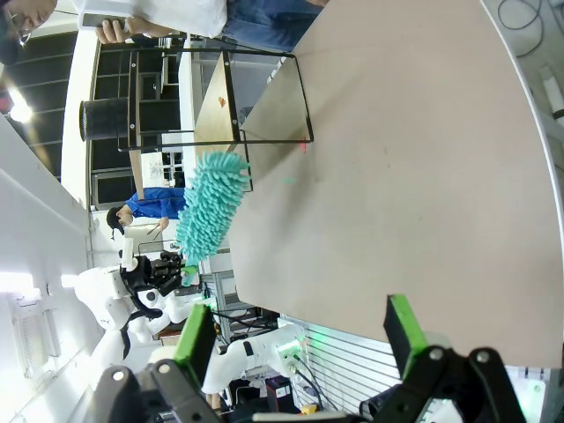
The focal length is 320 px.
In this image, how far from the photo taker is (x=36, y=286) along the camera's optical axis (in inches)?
100.15

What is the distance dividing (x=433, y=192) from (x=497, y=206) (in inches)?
3.64

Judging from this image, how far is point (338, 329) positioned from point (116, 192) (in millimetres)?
5471

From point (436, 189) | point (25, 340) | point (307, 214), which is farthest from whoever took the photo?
point (25, 340)

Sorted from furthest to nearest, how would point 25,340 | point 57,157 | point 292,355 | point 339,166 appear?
point 57,157 → point 25,340 → point 292,355 → point 339,166

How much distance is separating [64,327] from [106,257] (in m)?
1.92

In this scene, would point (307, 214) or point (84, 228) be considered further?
point (84, 228)

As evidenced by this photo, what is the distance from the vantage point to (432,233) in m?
0.37

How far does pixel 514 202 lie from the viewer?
0.26 m

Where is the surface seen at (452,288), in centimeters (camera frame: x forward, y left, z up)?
(34.1, -20.7, -8.6)

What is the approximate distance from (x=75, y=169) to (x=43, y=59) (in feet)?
8.04

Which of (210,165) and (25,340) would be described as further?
(25,340)

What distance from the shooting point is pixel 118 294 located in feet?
2.22

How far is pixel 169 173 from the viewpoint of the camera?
5092 mm

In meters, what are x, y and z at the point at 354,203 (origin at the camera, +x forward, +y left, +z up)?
(0.510, -0.119, 0.024)

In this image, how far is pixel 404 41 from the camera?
355 millimetres

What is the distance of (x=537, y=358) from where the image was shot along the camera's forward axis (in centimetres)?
22.7

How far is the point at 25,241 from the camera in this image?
245.1 centimetres

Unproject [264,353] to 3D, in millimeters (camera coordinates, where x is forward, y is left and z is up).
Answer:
(1036, 62, -475)

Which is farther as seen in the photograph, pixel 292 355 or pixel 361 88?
pixel 292 355

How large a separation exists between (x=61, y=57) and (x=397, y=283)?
664.3 centimetres

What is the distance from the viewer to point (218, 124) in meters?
0.62

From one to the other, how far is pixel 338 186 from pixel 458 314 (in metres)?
0.30
